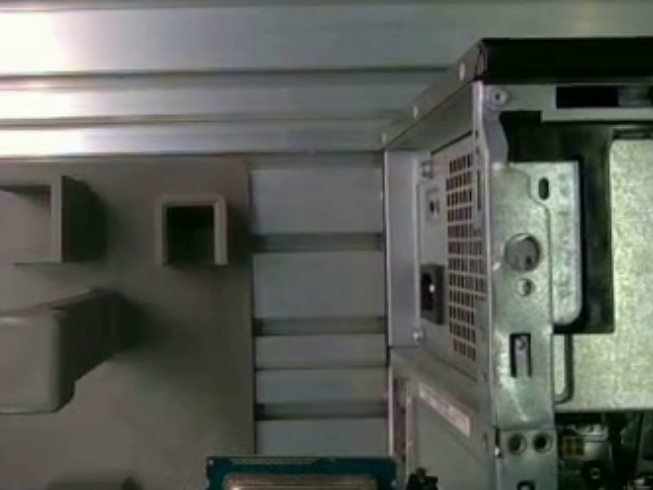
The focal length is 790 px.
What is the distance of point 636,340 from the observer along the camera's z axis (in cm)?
22.6

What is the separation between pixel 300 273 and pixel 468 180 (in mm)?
118

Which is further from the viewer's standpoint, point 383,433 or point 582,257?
point 383,433

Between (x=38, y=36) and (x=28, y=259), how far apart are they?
0.117m

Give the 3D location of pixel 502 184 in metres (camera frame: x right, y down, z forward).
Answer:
(0.046, -0.016, 0.209)

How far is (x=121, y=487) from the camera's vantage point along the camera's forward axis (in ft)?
1.156

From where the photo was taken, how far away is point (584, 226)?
0.213 meters

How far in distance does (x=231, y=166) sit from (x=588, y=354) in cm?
19.9

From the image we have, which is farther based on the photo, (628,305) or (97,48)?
(97,48)

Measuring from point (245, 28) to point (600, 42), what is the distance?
0.669ft

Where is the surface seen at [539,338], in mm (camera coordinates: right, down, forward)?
(55, 24, 210)

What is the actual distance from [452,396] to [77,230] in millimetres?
184

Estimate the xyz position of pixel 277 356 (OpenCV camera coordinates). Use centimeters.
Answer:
(-2.4, 5.3, 37.6)

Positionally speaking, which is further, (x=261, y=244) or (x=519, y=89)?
(x=261, y=244)

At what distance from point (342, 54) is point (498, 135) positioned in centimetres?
18.3

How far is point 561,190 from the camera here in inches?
8.33

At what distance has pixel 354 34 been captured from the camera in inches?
14.94

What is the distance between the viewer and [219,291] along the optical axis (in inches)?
14.46

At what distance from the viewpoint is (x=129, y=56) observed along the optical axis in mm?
371

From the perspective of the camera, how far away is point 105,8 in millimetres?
370

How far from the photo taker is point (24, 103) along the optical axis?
366mm
